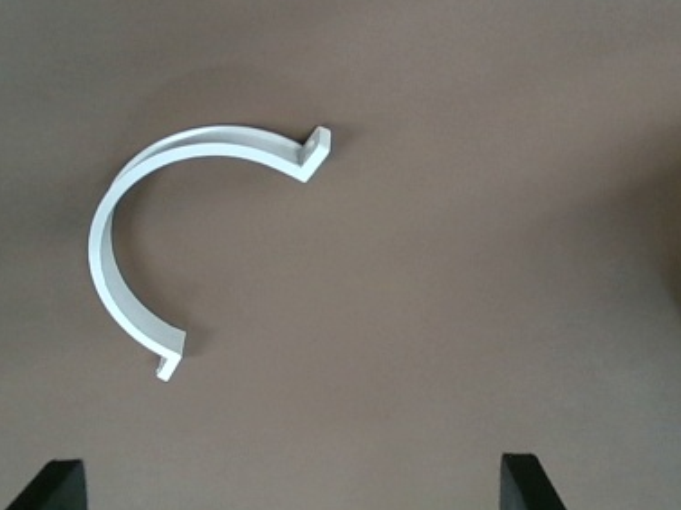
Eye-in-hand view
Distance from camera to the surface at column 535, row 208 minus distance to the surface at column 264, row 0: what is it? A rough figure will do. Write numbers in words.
seventy-eight millimetres
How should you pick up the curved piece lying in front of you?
Grip it gently across its narrow band, without squeezing hard enough to bend the curve.
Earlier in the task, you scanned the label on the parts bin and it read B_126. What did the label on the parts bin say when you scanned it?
The parts bin label said B_126.
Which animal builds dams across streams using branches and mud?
Beavers build dams out of branches and mud.
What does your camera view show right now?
A white C-shaped piece with small tabs at its ends lies on a plain brownish surface, with two dark gripper tips at the bottom edge.
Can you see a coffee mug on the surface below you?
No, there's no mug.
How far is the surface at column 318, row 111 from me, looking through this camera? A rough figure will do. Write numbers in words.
three hundred ninety millimetres
